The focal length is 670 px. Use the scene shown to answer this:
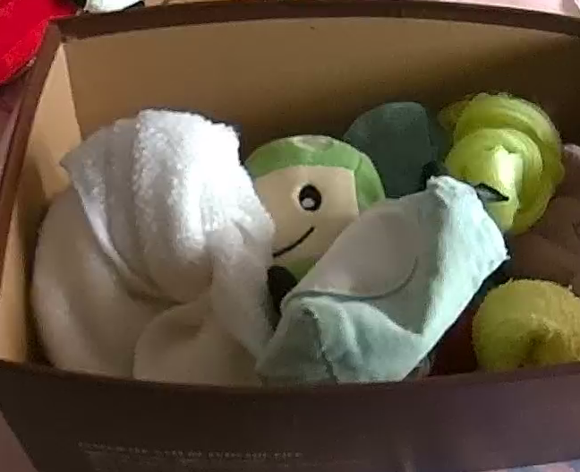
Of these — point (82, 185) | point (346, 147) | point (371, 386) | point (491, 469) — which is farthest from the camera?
point (346, 147)

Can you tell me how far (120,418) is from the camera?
0.188 meters

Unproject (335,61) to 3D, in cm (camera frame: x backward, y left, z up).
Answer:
(-34.8, -2.6, 9.3)

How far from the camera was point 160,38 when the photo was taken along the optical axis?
1.062 feet

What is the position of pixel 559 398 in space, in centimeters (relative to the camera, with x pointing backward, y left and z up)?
(-20.0, -8.9, -4.8)

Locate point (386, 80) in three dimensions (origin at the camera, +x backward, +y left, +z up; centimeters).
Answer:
(-35.9, -5.5, 8.5)

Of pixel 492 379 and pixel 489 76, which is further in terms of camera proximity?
pixel 489 76

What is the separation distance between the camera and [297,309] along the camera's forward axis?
7.48 inches

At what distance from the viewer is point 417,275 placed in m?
0.199

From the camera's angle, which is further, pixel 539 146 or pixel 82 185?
pixel 539 146

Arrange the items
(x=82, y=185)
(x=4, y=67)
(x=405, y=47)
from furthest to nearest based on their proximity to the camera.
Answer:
(x=4, y=67), (x=405, y=47), (x=82, y=185)

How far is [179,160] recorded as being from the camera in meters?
0.226

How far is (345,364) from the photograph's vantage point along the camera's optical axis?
182mm

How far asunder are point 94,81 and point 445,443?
0.805ft

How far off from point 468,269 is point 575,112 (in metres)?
0.236

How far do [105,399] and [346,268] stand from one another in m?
0.084

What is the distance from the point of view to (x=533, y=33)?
0.348 m

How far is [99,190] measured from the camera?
22.7 cm

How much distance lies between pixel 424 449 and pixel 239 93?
0.688 ft

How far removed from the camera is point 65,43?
1.035 feet

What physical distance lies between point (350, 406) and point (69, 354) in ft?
0.356

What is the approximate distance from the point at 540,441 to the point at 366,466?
72 mm

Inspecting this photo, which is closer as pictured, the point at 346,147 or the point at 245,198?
the point at 245,198
